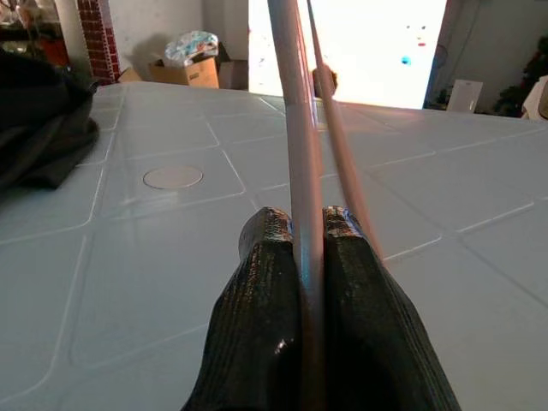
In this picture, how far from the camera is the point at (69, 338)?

0.173m

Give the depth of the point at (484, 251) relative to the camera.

0.250m

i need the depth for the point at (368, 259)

0.068m

